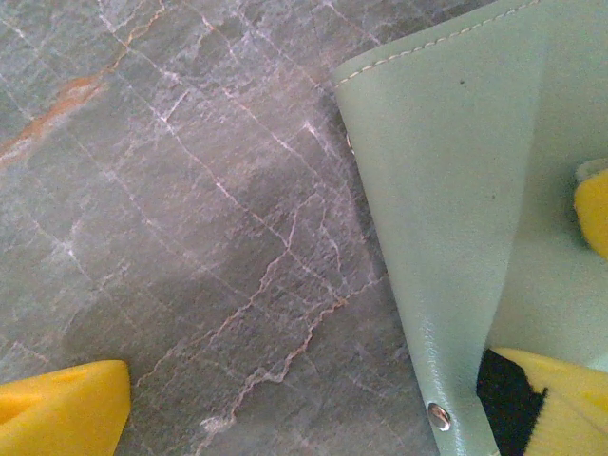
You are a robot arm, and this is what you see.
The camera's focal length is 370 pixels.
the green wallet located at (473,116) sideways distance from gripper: Right: 4 cm
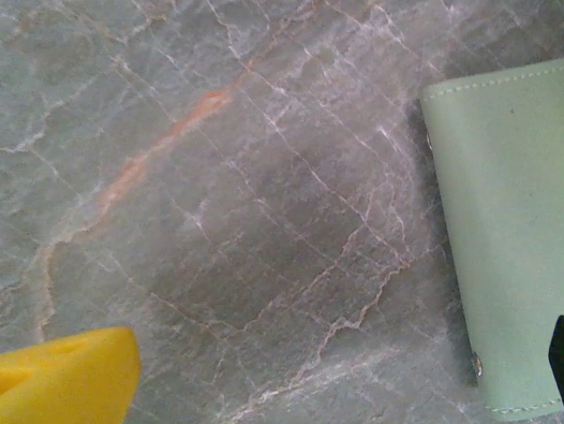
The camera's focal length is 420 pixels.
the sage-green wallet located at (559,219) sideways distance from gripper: Right: 7 cm
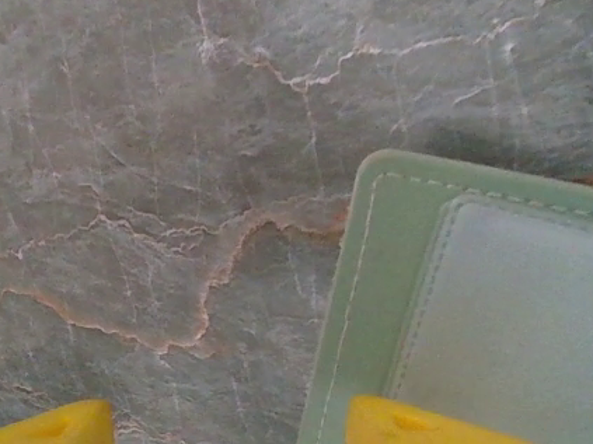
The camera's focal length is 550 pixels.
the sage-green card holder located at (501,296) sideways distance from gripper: Right: 5 cm
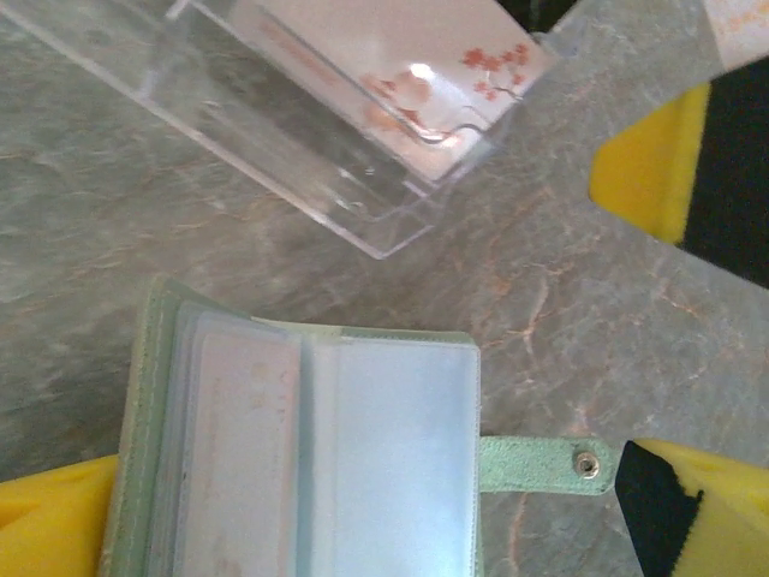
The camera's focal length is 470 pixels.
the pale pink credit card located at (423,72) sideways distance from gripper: Right: 1 cm
